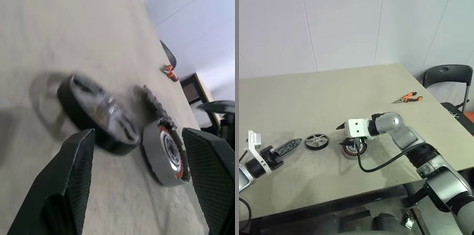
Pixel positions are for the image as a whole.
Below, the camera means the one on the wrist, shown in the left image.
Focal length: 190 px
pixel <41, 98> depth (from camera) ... 15 centimeters
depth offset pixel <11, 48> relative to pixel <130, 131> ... -4 centimeters
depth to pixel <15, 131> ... 12 centimeters
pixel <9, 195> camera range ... 10 centimeters
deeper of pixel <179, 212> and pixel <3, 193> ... pixel <179, 212>
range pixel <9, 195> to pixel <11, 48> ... 11 centimeters
